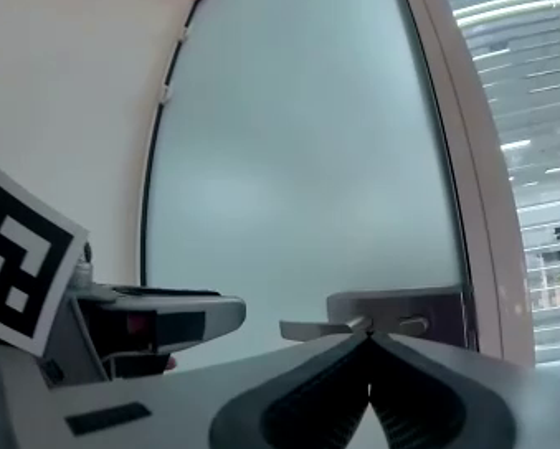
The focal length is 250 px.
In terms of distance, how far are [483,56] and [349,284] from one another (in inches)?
14.03

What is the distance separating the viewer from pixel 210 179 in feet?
1.954

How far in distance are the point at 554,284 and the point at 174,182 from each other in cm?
83.1

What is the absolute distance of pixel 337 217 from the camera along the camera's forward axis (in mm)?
352

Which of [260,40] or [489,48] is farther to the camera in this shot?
[260,40]

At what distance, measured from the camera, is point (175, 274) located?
67.6 centimetres

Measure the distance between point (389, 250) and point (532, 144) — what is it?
215mm

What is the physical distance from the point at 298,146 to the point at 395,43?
0.235 m

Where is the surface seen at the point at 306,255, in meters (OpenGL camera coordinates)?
(0.039, -0.047, -0.386)

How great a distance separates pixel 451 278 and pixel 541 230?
0.114 meters

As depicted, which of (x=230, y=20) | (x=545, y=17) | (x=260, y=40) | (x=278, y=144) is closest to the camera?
(x=545, y=17)

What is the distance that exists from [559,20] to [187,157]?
0.819 meters

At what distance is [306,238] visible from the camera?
0.388 meters

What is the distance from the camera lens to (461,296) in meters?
0.198

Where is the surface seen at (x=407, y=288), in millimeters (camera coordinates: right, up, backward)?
(150, -81, -273)

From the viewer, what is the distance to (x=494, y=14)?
18.3 cm

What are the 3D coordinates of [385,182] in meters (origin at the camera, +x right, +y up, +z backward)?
(0.136, 0.056, -0.304)

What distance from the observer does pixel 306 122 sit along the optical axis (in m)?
0.413

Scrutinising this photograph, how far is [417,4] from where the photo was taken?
258mm

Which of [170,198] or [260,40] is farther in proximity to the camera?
[170,198]

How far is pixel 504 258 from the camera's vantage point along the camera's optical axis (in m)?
0.174

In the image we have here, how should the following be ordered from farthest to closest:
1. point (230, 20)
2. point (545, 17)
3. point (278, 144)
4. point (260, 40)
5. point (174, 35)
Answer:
point (174, 35) → point (230, 20) → point (260, 40) → point (278, 144) → point (545, 17)

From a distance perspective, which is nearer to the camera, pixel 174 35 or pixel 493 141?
pixel 493 141
